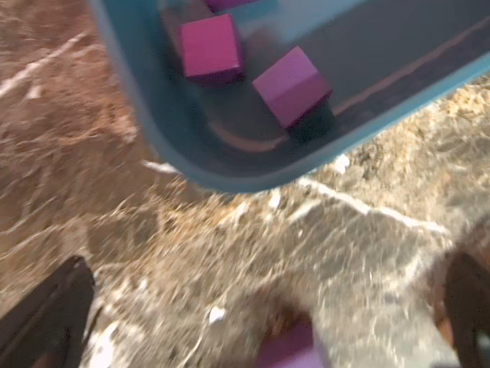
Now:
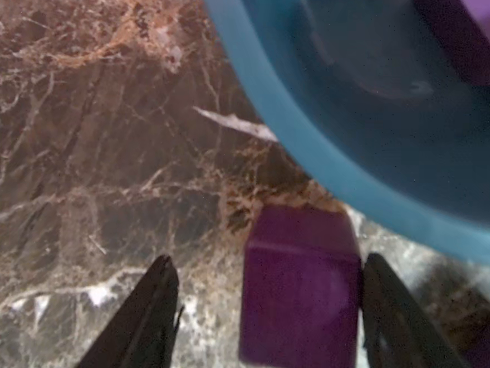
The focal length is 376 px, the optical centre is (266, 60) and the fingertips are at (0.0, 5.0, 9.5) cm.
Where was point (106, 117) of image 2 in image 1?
[90, 173]
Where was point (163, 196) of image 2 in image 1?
[125, 217]
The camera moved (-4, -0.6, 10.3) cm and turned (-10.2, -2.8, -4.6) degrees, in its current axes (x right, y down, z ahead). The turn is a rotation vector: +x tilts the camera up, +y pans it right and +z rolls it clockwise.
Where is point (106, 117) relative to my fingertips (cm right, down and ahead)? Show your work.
Match in image 1: (90, 173)
Lens distortion: small, but non-square pixels can throw off triangulation
Depth by eye ≈ 13.2 cm
Right of the camera = (x − centre x) × depth ÷ focal length = (106 − 266) × 13.2 ÷ 376 = -5.6 cm
Down from the camera = (y − centre y) × depth ÷ focal length = (117 − 60) × 13.2 ÷ 376 = 2.0 cm
From the fingertips = (right, down, depth) − fingertips = (-5.6, 2.0, 13.2) − (0.0, 5.0, 9.5) = (-5.6, -3.0, 3.7) cm
Is that point where the fingertips would close? no
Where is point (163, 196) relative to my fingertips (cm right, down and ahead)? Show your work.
Match in image 1: (125, 217)
Lens distortion: small, but non-square pixels can throw off triangulation
Depth by eye ≈ 12.8 cm
Right of the camera ≈ -3.5 cm
Down from the camera ≈ 4.3 cm
From the fingertips = (right, down, depth) − fingertips = (-3.5, 4.3, 12.8) − (0.0, 5.0, 9.5) = (-3.5, -0.7, 3.3) cm
Is that point where the fingertips would close? no
